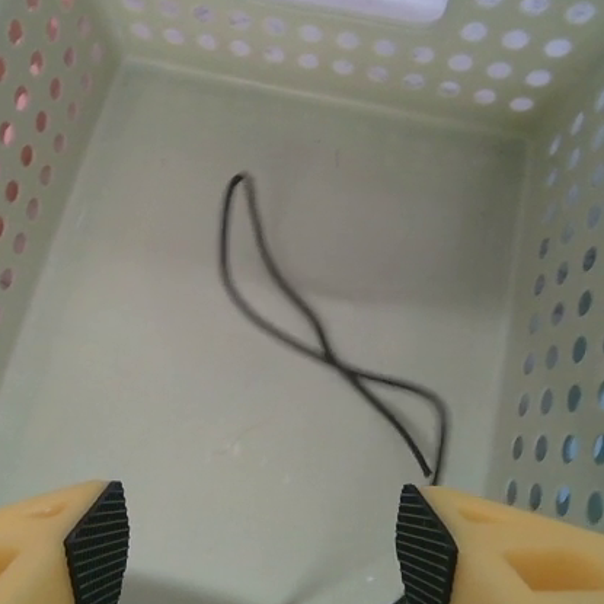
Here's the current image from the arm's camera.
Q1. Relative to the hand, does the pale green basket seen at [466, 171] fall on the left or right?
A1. Pretty sure it's right.

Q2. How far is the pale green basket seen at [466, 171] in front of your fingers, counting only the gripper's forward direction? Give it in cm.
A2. Close to 17.3 centimeters.

